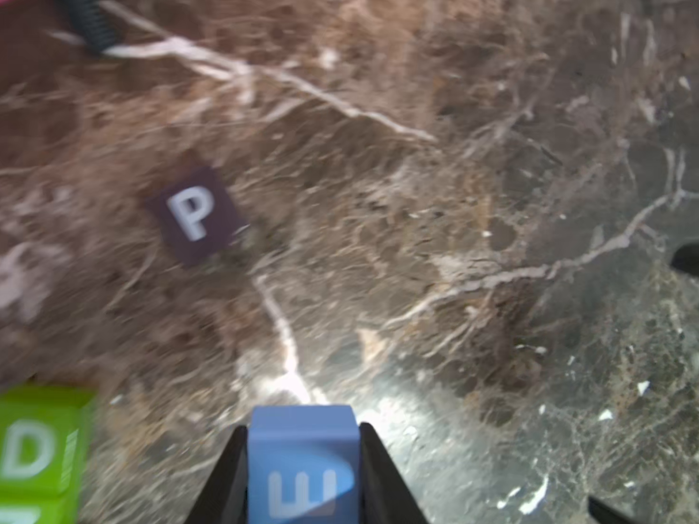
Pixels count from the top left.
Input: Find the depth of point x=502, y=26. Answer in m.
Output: Around 0.176 meters.
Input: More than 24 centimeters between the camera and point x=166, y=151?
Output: no
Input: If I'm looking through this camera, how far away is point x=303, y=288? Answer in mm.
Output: Roughly 145 millimeters.
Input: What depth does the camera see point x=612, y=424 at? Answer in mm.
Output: 200 millimeters.
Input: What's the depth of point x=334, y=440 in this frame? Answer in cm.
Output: It's about 8.3 centimeters away.
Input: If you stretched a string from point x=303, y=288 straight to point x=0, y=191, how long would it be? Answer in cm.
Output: About 12.7 centimeters, straight-line.
